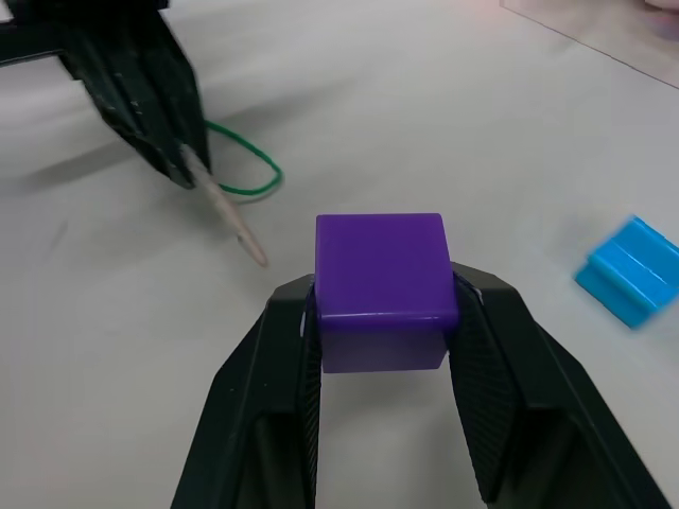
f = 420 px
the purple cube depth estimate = 84mm
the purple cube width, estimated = 28mm
